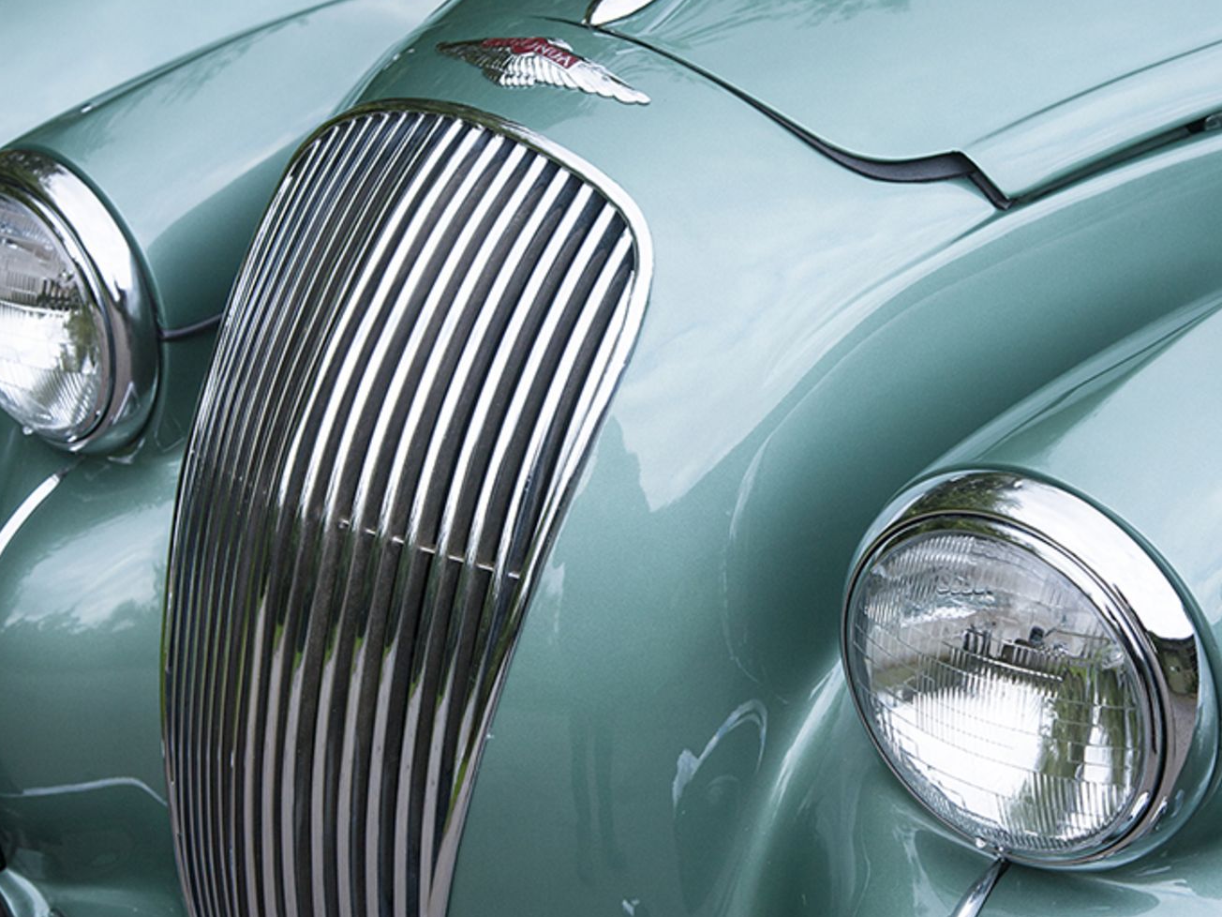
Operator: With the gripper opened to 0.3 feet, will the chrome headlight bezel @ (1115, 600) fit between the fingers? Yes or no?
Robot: No.
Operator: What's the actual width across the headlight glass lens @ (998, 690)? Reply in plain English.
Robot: Around 0.6 feet across.
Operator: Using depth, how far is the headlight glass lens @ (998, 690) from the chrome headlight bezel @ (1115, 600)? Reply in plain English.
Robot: They're about 0.3 feet apart.
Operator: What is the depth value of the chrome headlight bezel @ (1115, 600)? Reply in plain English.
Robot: I'd estimate 4.3 feet.
